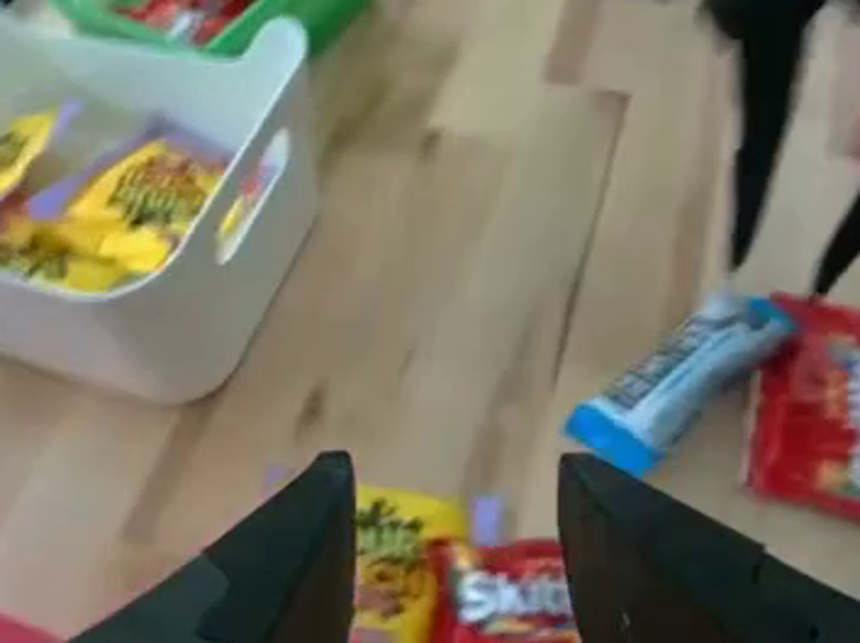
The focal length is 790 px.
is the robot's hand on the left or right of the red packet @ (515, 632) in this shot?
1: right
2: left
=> 2
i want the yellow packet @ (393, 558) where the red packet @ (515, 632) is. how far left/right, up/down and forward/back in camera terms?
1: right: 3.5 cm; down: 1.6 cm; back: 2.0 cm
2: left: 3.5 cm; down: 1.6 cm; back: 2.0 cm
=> 1
